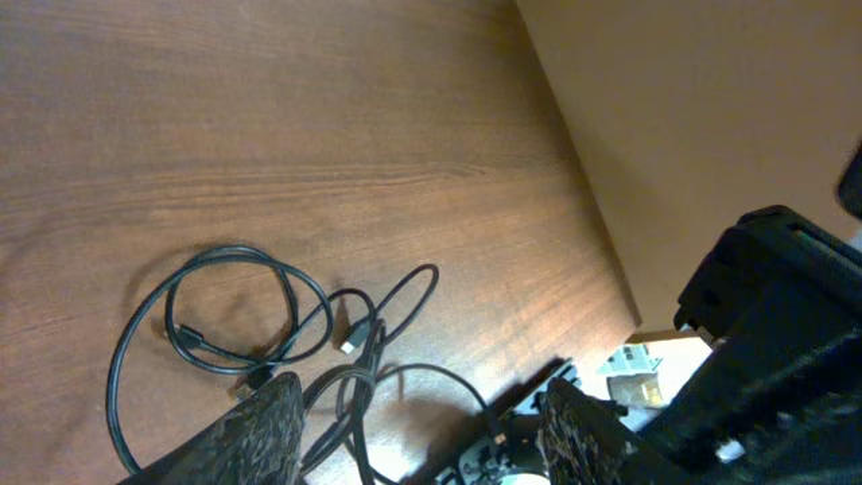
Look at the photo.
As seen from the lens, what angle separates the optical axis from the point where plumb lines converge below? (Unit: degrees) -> 46°
